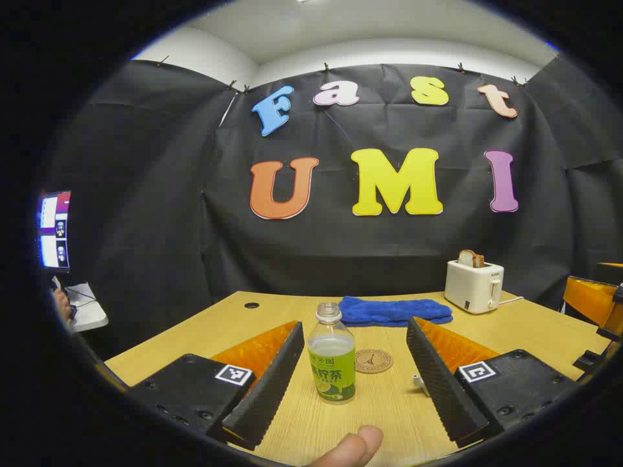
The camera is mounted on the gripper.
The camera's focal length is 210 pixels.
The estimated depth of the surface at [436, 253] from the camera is 0.634 m.
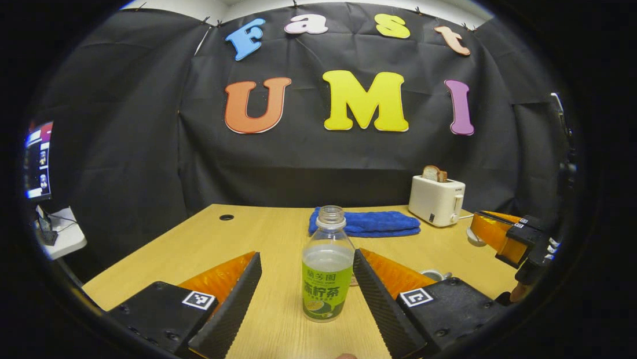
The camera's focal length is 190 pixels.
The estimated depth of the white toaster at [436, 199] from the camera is 0.494 m.
